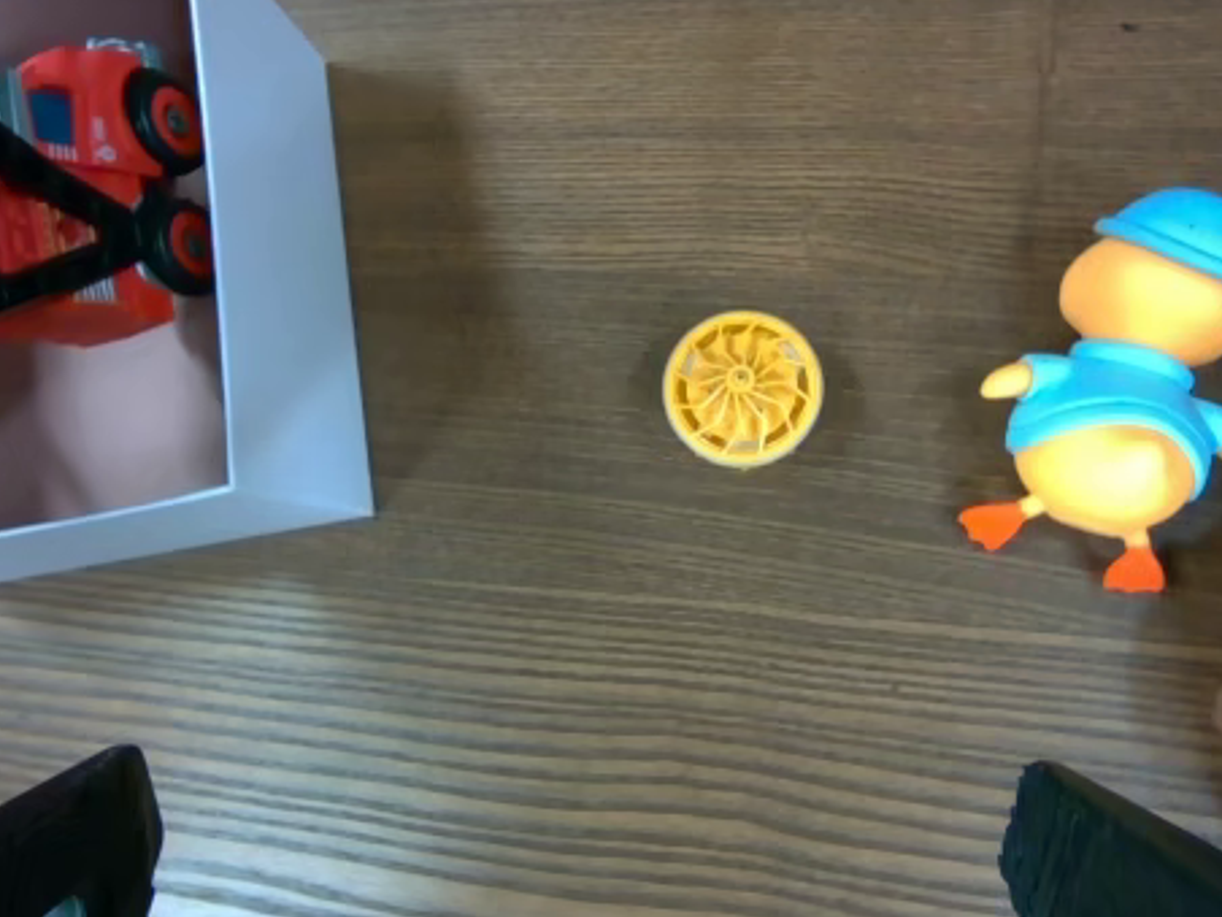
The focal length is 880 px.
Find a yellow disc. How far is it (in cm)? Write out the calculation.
Pixel: (742, 369)
Endpoints: (687, 444), (798, 333)
Apparent span = √((798 − 687)² + (444 − 333)²) = 157 px
Actual span ≈ 5.1 cm
Distance from the camera = focal length × actual span / apparent span = 880 × 5.1 / 157 = 28.6 cm
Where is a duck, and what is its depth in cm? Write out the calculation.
Pixel: (1174, 282)
Endpoints: (1104, 535), (1156, 192)
Apparent span = √((1156 − 1104)² + (535 − 192)²) = 347 px
Actual span ≈ 10.1 cm
Distance from the camera = focal length × actual span / apparent span = 880 × 10.1 / 347 = 25.6 cm
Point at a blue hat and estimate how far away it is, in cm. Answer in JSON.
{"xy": [1196, 228], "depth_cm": 24.3}
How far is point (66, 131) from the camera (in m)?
0.28
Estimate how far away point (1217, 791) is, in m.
0.27
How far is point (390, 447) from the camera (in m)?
0.33
